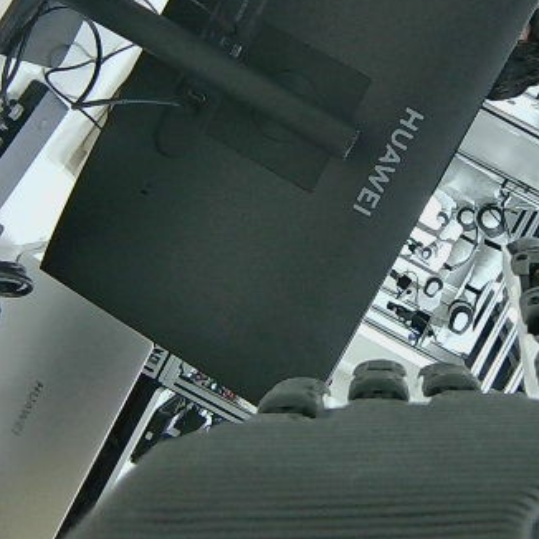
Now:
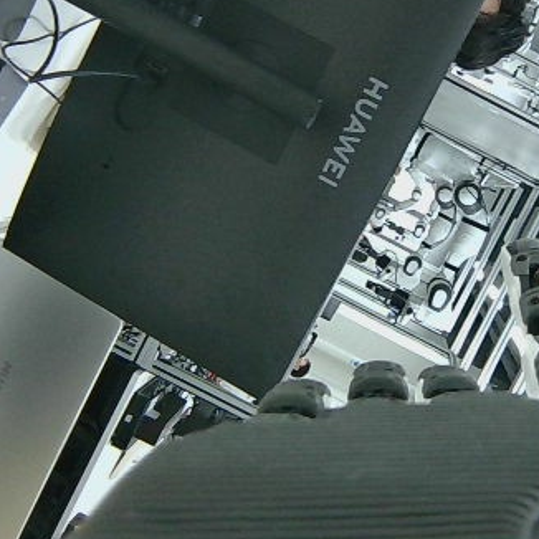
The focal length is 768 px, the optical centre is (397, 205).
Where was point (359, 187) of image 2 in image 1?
[394, 216]
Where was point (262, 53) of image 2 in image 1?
[300, 83]
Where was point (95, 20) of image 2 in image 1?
[136, 48]
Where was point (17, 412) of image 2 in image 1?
[47, 431]
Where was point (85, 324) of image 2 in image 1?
[116, 346]
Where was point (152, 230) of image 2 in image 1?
[188, 256]
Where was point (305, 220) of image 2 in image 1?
[339, 249]
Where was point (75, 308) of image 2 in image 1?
[107, 329]
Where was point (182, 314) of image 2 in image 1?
[216, 340]
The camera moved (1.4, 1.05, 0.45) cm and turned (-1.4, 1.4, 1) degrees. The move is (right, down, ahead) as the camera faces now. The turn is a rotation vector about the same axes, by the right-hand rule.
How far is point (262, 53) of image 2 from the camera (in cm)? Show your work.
Match in image 1: (300, 83)
Lens distortion: small
Without the rotation = (300, 83) rotated by (1.4, -1.4, -1) degrees = (278, 65)
Shift in x = 278 − 262 = 16 px
Pixels from centre = 278 − 397 = -119 px
Depth = (focal length × move right − pixels from centre × move ahead) ÷ shift = (768 × 1.4 − (-119) × 0.45) ÷ 16 = (1075.2 − (-53.55)) ÷ 16 = 1128.75 ÷ 16 = 70.5 cm
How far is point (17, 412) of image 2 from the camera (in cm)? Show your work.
Match in image 1: (47, 431)
Lens distortion: small
Without the rotation = (47, 431) rotated by (1.4, -1.4, -1) degrees = (31, 419)
Shift in x = 31 − 17 = 14 px
Pixels from centre = 31 − 397 = -366 px
Depth = (focal length × move right − pixels from centre × move ahead) ÷ shift = (768 × 1.4 − (-366) × 0.45) ÷ 14 = (1075.2 − (-164.7)) ÷ 14 = 1239.9 ÷ 14 = 88.6 cm
